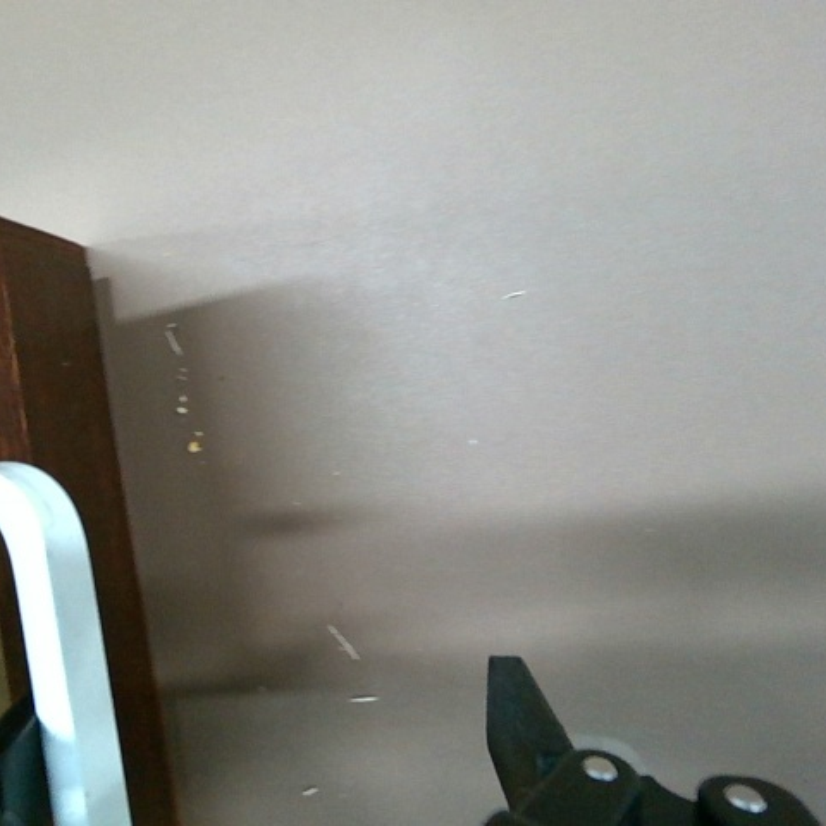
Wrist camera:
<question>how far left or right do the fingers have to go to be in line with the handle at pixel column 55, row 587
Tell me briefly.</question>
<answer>About 4.1 cm to the left, I think.</answer>
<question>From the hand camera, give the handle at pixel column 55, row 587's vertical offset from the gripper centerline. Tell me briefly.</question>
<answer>Should be 3.5 cm up.</answer>
